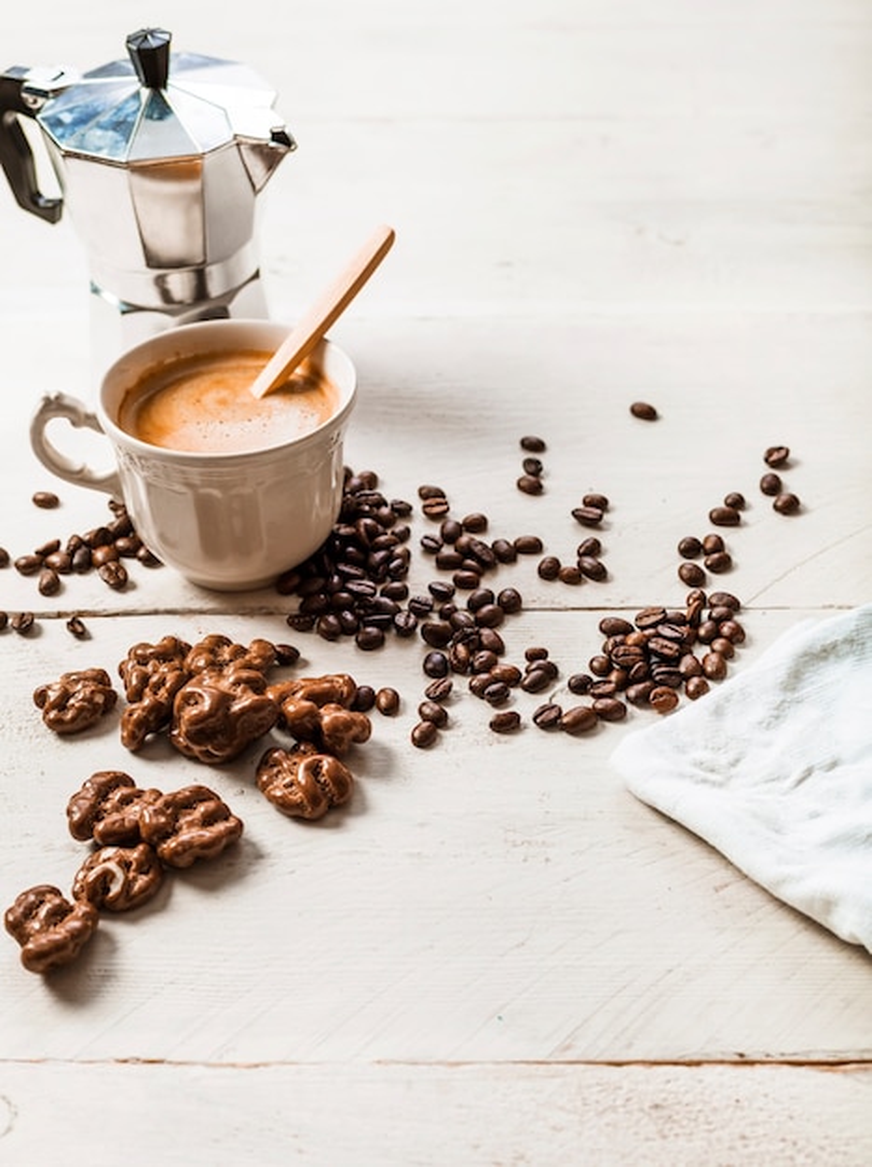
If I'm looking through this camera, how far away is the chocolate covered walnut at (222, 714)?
approx. 69.1cm
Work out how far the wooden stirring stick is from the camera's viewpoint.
approx. 77.0cm
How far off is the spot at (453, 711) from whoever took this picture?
approx. 72.7cm
